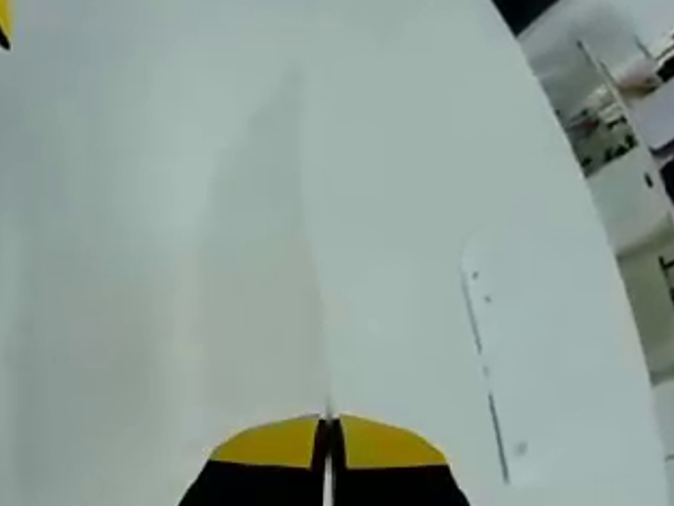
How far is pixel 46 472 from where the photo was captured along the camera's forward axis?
236mm

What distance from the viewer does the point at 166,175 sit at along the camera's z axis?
381 millimetres

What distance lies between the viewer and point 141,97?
393 millimetres

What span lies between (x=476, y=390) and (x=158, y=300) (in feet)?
1.19

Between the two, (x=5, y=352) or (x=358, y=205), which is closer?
(x=5, y=352)

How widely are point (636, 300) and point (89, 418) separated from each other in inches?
158.72

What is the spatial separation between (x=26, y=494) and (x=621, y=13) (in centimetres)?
363.3

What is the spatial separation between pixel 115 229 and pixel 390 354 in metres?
0.28

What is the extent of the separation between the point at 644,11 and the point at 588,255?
9.506 feet

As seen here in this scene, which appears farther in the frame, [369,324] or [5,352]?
[369,324]

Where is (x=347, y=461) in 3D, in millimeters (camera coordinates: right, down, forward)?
(3, 45, 90)

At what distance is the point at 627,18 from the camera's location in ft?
8.10

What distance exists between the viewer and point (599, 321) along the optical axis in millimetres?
760

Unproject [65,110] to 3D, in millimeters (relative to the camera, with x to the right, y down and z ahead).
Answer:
(-242, -120, 339)

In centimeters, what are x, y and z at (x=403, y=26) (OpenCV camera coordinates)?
(12.9, -42.1, 77.5)

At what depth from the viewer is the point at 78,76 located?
1.175 ft

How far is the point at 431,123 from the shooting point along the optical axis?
671 mm

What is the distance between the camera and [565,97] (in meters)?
3.11

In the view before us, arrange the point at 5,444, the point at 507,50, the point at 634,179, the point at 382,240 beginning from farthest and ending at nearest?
the point at 634,179 > the point at 507,50 > the point at 382,240 > the point at 5,444

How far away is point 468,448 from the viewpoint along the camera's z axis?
0.46 metres

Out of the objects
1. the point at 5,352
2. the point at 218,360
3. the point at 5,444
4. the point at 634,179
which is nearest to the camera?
the point at 5,444

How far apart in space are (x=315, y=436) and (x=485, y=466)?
44.8 cm

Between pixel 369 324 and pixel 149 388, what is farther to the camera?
pixel 369 324
